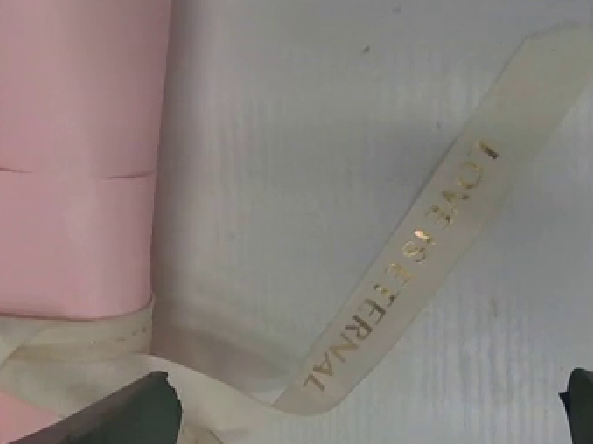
Between point [90, 303] and point [196, 360], the object deeper in the scene is point [196, 360].
The scene depth at point [88, 77] is 22.2 centimeters.
Looking through the camera, the cone at [9, 86] is about 22.3 centimeters away.
The distance from the camera to point [557, 55] is 22.2 centimeters.
By my estimate, point [345, 430] is 26.5 centimeters from the camera.
